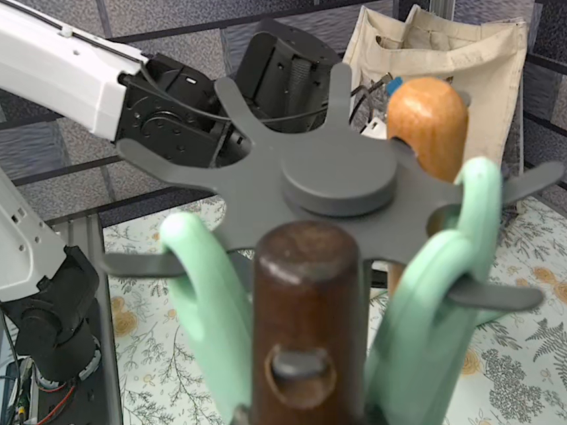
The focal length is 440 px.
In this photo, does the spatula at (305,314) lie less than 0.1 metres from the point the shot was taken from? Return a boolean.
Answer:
True
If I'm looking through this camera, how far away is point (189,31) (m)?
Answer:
Approximately 0.713 metres
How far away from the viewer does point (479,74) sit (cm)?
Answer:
Approximately 58.4 centimetres
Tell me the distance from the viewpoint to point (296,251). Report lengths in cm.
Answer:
Approximately 7.4 centimetres
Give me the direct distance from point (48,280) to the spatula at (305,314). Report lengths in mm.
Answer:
Approximately 466 millimetres
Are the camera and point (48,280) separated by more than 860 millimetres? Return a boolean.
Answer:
False
